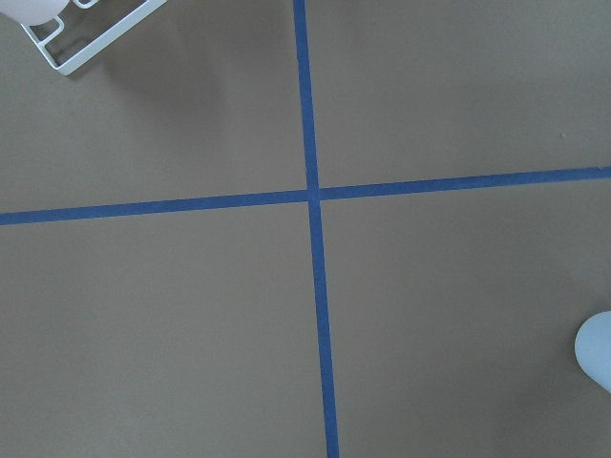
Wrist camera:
- What's the distance to the point at (487, 14) from the camera position, in m?
- around 0.367m
- Work out how far the point at (510, 375) is from the camera's viewpoint. Report lengths in m.
- around 0.360m
- How much is the distance from the point at (510, 375) to the point at (595, 395), in m?
- around 0.070m
